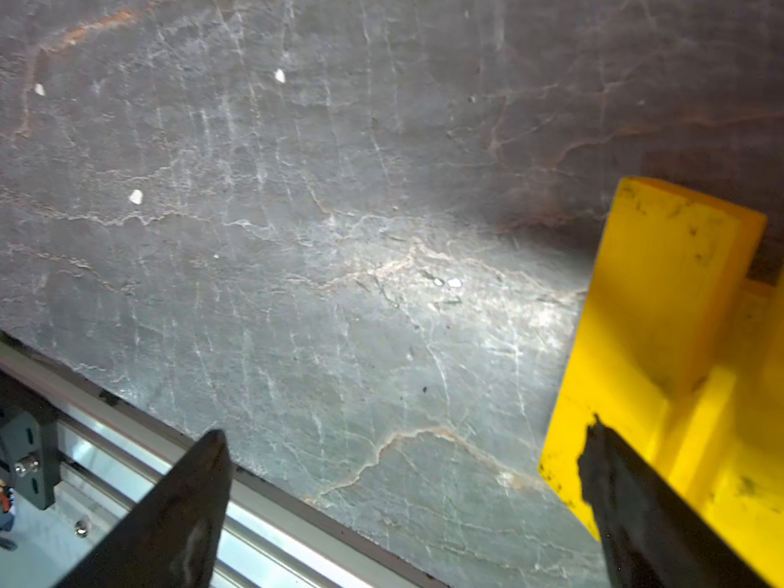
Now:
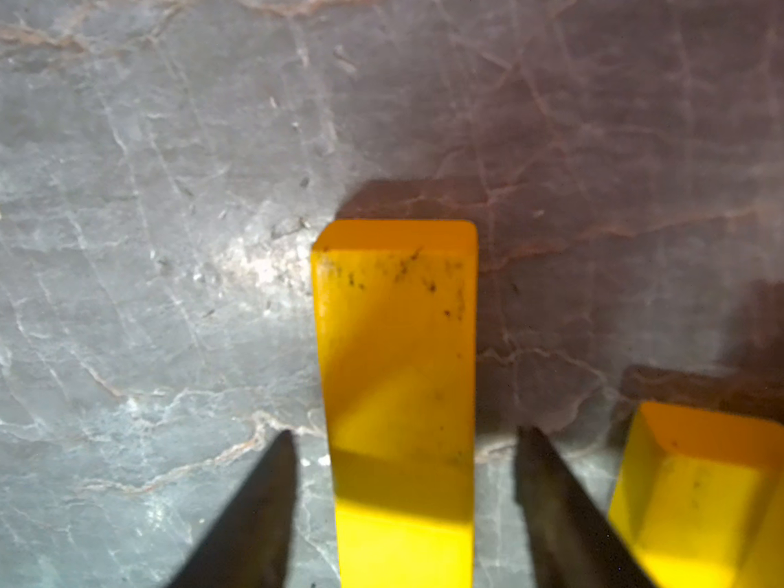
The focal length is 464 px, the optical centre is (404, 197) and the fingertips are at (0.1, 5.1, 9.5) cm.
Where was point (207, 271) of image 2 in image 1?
[401, 128]
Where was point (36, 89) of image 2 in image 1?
[325, 0]
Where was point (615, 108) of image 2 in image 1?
[707, 27]
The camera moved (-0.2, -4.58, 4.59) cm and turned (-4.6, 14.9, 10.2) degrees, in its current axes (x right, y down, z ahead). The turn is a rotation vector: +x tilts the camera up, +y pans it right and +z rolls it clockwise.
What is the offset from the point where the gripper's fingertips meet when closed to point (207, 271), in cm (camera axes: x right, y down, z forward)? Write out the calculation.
Same point in image 1: (401, 128)
Lens distortion: small
Without the rotation = (401, 128) rotated by (4.6, -14.9, -10.2) degrees = (260, 99)
Parallax in y = 99 - 271 = -172 px
Pixels from centre = 99 - 197 = -98 px
Depth = (focal length * move down - pixels from centre * move ahead) / parallax = (464 * (-4.58) - (-98) * 4.59) / (-172) = (-2125.12 - (-449.82)) / (-172) = -1675.3 / (-172) = 9.7 cm
Right of the camera = (x - centre x) * depth / focal length = (207 - 404) * 9.7 / 464 = -4.1 cm
Down from the camera = (y - centre y) * depth / focal length = (271 - 197) * 9.7 / 464 = 1.5 cm
From the fingertips = (right, down, depth) - fingertips = (-4.1, 1.5, 9.7) - (0.1, 5.1, 9.5) = (-4.2, -3.6, 0.2) cm
Between the fingers? no
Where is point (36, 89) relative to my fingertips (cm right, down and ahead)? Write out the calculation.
Same point in image 1: (325, 0)
Lens distortion: small, but non-square pixels can throw off triangulation
Depth by eye ~ 9.9 cm
Right of the camera ~ -7.9 cm
Down from the camera ~ -2.1 cm
From the fingertips = (right, down, depth) - fingertips = (-7.9, -2.1, 9.9) - (0.1, 5.1, 9.5) = (-8.0, -7.2, 0.4) cm
Between the fingers? no
